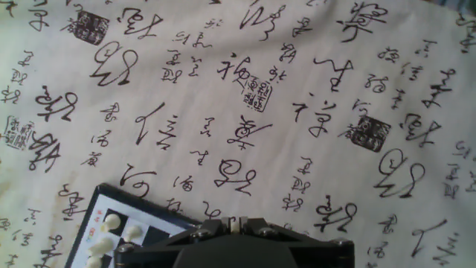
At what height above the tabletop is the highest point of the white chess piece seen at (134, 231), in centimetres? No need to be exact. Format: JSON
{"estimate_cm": 2}
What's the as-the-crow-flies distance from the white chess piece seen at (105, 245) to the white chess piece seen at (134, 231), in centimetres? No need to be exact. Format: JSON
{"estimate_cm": 3}
